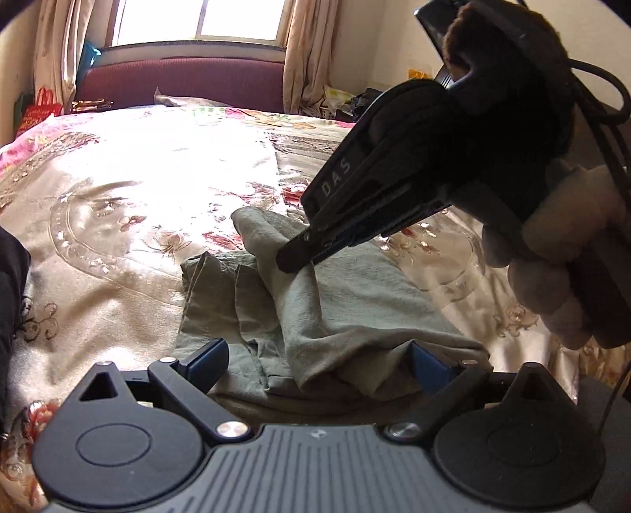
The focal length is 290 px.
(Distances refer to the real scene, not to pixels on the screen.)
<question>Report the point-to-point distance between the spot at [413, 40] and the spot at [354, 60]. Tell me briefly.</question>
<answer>The distance is about 1.8ft.</answer>
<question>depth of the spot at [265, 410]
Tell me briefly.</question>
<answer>Approximately 0.5ft.</answer>
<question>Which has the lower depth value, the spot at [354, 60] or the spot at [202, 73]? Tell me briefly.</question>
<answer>The spot at [202, 73] is closer.</answer>
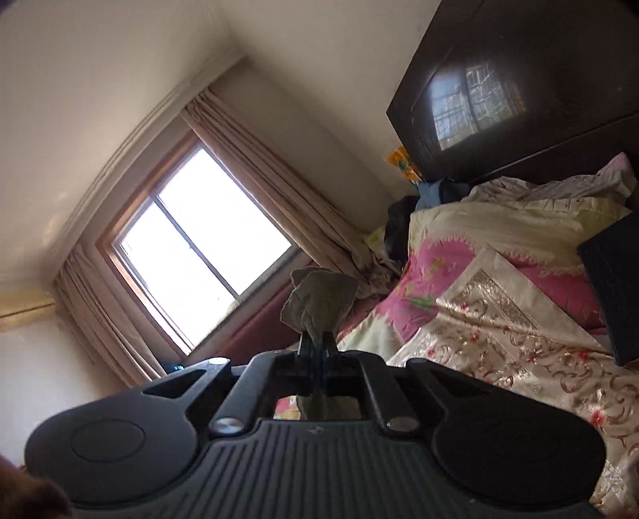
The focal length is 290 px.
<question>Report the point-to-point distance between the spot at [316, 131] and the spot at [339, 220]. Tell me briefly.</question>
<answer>The distance is about 2.4ft.</answer>
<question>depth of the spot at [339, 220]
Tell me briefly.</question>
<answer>Approximately 6.8ft.</answer>
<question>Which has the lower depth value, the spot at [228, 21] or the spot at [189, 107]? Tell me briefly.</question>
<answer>The spot at [228, 21] is closer.</answer>
